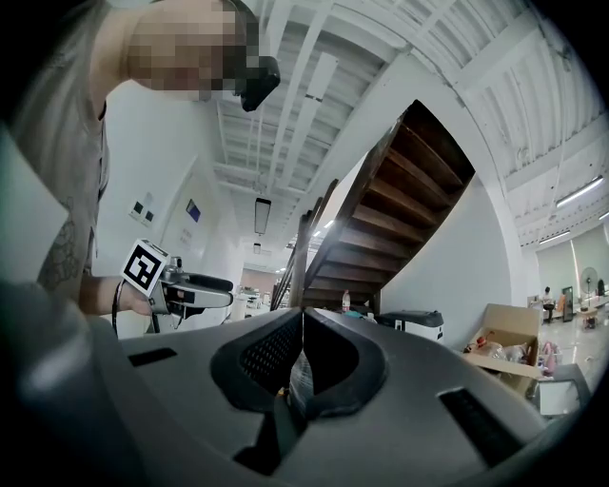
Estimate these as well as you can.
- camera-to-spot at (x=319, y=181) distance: 1.4 m.
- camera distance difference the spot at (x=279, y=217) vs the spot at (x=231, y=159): 1.4 m.
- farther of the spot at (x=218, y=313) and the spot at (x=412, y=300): The spot at (x=218, y=313).
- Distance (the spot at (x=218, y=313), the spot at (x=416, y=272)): 3.8 m.
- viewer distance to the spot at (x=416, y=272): 1.6 m.
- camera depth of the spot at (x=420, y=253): 1.6 m.
